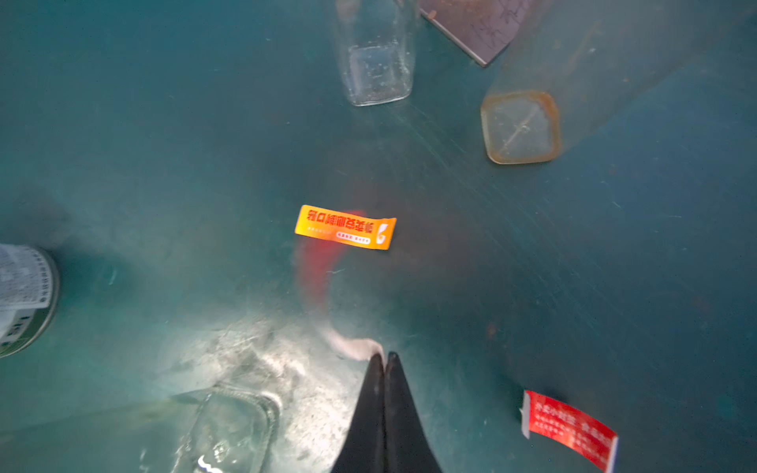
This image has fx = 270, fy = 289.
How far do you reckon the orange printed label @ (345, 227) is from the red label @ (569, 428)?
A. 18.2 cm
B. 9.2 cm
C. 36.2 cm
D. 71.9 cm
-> A
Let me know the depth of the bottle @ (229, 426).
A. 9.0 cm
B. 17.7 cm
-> B
